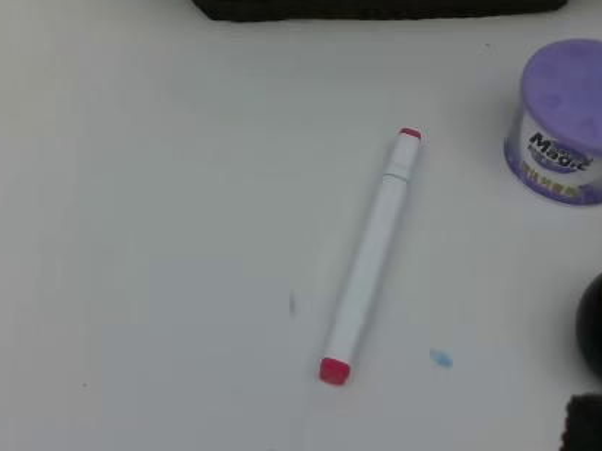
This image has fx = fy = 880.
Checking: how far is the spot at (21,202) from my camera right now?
566 mm

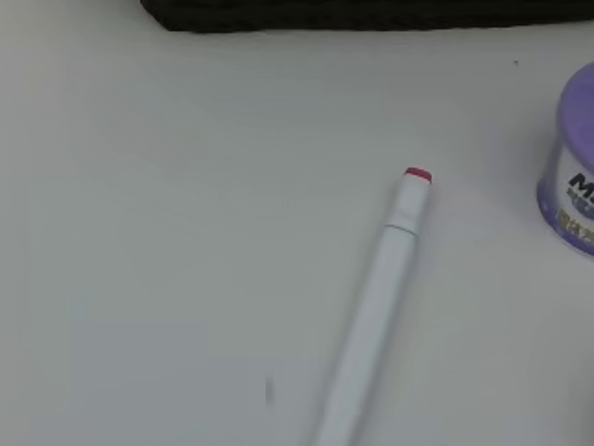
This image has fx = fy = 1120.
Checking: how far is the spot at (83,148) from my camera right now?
504 mm

